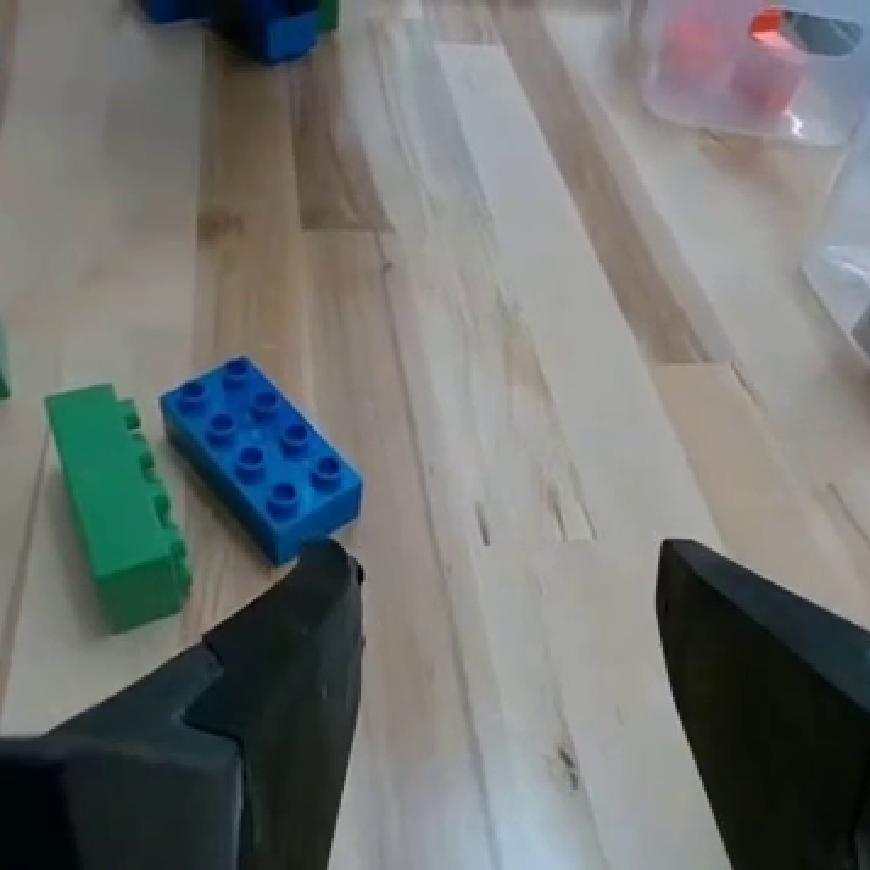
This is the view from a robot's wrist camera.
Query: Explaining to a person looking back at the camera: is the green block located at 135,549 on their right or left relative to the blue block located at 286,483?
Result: right
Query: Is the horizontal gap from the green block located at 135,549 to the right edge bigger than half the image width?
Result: yes
